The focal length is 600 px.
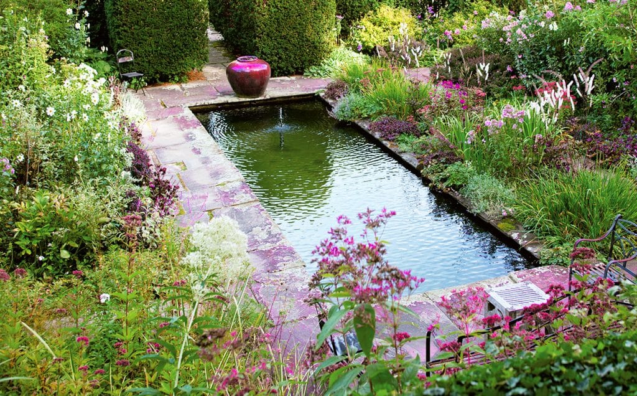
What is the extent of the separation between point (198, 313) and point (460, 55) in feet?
22.0

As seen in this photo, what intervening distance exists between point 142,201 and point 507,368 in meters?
3.30

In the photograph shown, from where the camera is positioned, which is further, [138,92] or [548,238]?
[138,92]

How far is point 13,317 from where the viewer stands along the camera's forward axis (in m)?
2.74

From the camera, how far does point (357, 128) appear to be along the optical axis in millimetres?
7574

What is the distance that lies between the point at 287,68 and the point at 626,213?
655 cm

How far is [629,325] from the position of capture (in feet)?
6.25

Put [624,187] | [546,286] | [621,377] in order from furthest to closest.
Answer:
1. [624,187]
2. [546,286]
3. [621,377]

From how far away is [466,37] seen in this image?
1036 centimetres

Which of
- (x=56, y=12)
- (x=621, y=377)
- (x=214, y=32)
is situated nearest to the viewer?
(x=621, y=377)

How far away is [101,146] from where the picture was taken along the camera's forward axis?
15.3 ft

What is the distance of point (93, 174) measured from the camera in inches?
180

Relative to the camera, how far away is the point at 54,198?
401 cm

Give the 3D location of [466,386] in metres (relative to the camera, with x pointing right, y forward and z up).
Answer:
(0.35, 1.44, -0.45)

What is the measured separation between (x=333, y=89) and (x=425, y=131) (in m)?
2.22

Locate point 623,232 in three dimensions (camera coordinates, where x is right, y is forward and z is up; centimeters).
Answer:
(219, 433, -25)

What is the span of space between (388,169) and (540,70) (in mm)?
2487

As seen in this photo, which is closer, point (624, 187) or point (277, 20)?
point (624, 187)

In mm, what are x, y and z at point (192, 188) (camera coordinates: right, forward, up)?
(-1164, 5574, 89)

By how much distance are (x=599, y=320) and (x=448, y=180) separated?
3447 mm

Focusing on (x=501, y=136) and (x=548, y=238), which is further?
(x=501, y=136)

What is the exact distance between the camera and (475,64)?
8008 mm

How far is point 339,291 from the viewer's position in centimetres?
206
